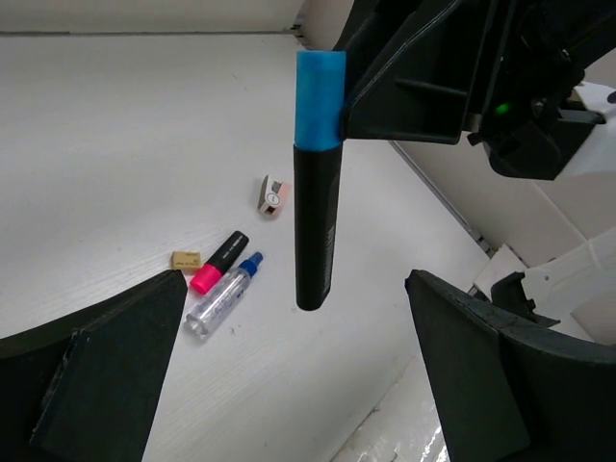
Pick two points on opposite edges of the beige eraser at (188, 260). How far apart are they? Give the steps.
Actual span ~ 3.3 cm
Opposite edges: (171, 260), (200, 260)
Span in the image = 200 - 171 = 29 px
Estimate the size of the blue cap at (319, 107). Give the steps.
Actual span ~ 3.3 cm
Opposite edges: (317, 151), (322, 51)
Span in the image = sqrt((322 - 317)**2 + (151 - 51)**2) = 100 px
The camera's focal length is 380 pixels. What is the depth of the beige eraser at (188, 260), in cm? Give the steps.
Depth = focal length * actual span / span in the image = 380 * 3.3 / 29 = 43.2 cm
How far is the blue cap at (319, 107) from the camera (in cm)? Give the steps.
Depth = focal length * actual span / span in the image = 380 * 3.3 / 100 = 12.5 cm
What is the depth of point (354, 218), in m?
0.651
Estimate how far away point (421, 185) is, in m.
0.802
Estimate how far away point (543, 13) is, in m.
0.217
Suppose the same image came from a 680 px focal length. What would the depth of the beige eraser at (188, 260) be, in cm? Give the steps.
Depth = focal length * actual span / span in the image = 680 * 3.3 / 29 = 77.4 cm
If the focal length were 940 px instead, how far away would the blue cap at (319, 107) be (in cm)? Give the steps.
Depth = focal length * actual span / span in the image = 940 * 3.3 / 100 = 31.0 cm
